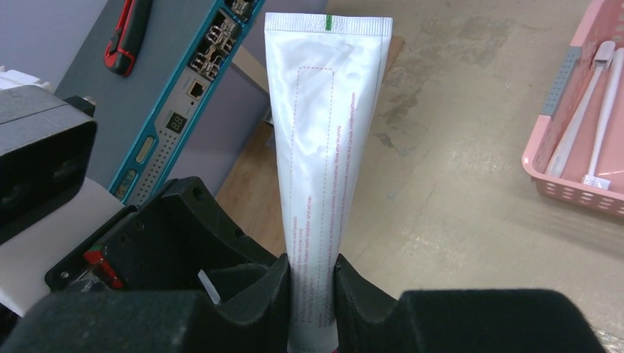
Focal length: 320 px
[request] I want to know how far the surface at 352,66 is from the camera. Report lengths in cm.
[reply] 11.8 cm
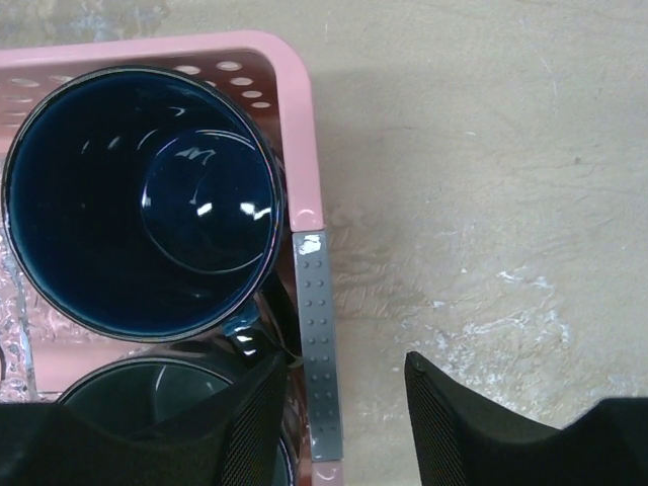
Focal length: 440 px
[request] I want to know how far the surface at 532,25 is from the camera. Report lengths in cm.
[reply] 21.0 cm
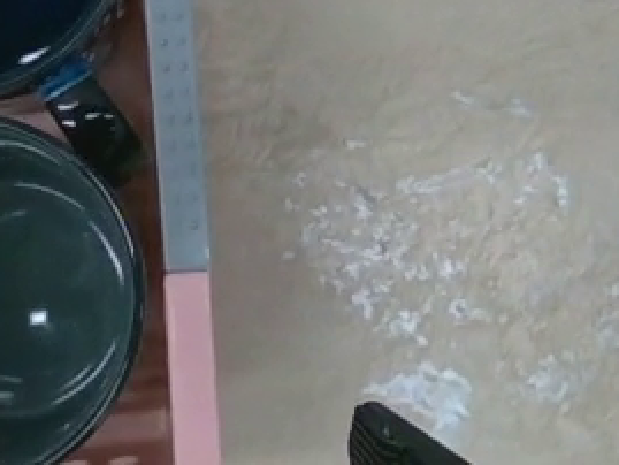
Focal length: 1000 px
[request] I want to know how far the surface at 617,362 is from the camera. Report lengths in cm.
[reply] 33.1 cm
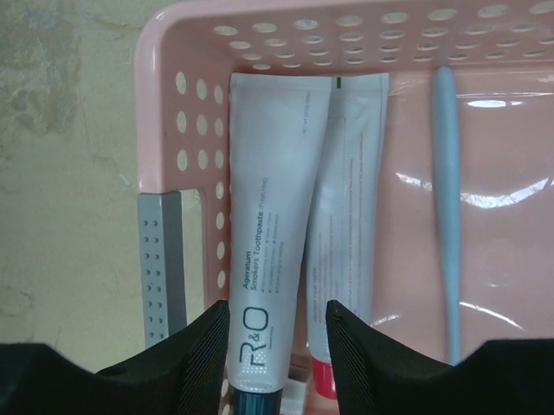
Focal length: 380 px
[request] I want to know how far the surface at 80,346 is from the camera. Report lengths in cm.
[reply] 25.9 cm
